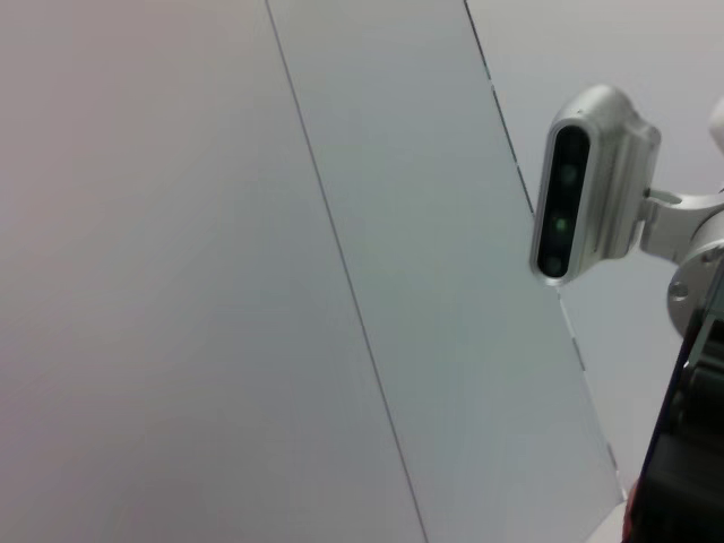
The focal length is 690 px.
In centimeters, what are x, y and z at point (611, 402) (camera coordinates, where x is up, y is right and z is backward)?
(-16.6, 33.4, -90.2)

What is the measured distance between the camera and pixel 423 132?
0.796m

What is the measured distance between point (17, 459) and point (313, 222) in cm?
32.1

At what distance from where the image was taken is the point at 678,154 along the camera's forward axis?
30.62 inches

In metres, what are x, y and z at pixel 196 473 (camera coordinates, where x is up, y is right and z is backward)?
(-0.146, -0.116, -0.509)

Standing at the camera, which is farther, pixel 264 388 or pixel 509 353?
pixel 509 353

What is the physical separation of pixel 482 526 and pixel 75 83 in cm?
57.1

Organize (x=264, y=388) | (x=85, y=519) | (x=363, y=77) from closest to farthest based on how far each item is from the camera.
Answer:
(x=85, y=519) → (x=264, y=388) → (x=363, y=77)

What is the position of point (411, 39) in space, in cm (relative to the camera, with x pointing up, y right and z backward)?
(27.7, 6.7, -81.5)

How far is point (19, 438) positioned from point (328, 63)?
0.456 meters

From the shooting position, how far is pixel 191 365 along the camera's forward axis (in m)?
0.525

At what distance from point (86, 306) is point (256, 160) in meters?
0.206

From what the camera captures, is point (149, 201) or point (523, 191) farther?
point (523, 191)

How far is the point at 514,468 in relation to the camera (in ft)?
2.586

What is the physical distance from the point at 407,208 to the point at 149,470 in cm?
39.4

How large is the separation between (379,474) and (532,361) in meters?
0.304

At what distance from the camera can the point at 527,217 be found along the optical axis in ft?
3.009

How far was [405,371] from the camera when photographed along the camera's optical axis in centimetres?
69.9

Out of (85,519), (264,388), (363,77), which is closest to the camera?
(85,519)

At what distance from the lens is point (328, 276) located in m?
0.647

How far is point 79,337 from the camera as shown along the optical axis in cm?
47.0

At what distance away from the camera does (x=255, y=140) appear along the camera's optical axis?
61.5 centimetres

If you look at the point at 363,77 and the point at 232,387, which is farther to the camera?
the point at 363,77
